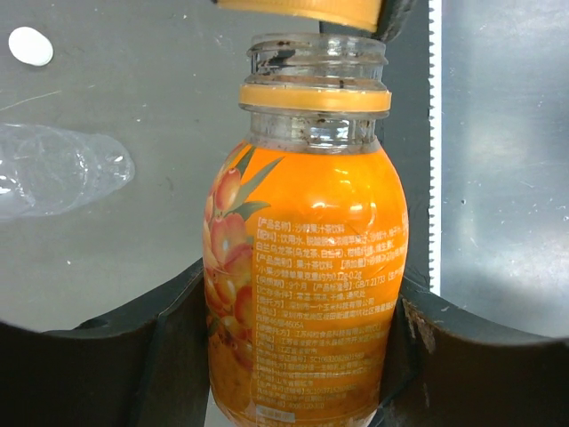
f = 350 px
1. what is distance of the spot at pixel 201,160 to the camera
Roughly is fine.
It's 37 cm away.
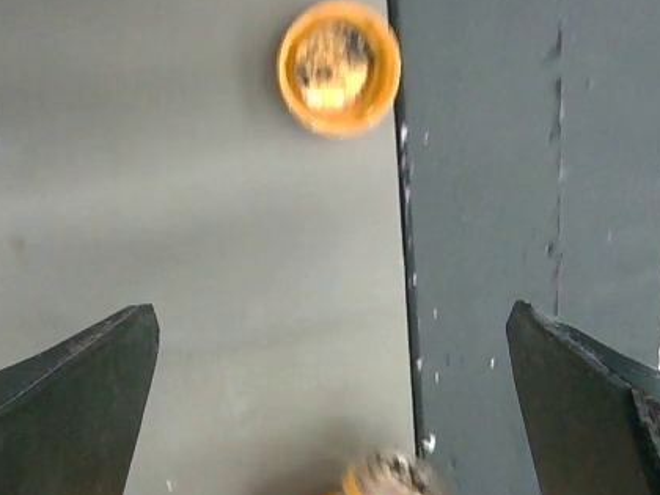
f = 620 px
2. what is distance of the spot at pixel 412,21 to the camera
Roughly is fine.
It's 21 cm away.
